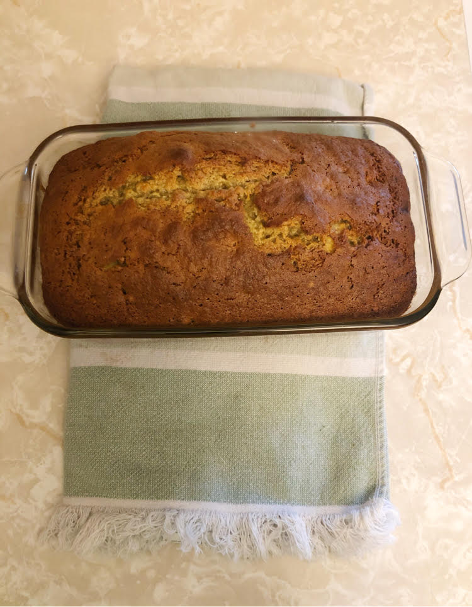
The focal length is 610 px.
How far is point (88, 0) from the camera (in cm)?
43.5
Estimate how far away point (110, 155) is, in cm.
36.7
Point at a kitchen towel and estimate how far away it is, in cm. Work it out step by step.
Pixel: (228, 394)
Edges: (224, 553), (231, 70)
Span in the image = √((231 − 224)² + (553 − 70)²) = 483 px
Real span ≈ 31.7 cm
Distance from the camera = focal length × real span / span in the image = 610 × 31.7 / 483 = 40.0 cm
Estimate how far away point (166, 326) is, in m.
0.369
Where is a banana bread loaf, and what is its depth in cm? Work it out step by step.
Pixel: (226, 231)
Edges: (39, 234), (412, 229)
Span in the image = √((412 − 39)² + (234 − 229)²) = 373 px
Real span ≈ 22.1 cm
Distance from the camera = focal length × real span / span in the image = 610 × 22.1 / 373 = 36.1 cm
